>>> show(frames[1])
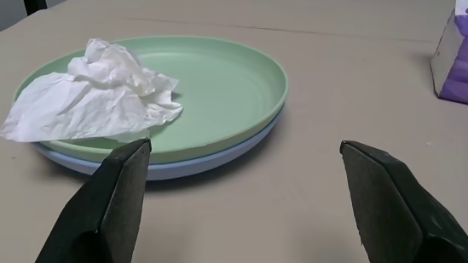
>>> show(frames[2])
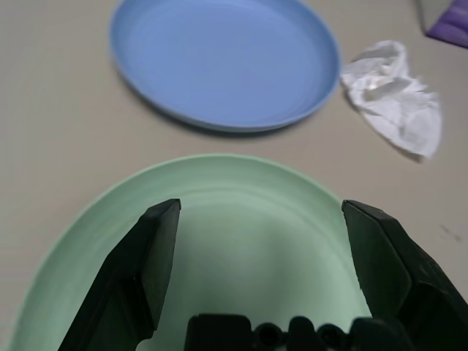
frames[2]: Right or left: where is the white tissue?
right

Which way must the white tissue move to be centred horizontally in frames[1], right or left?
right

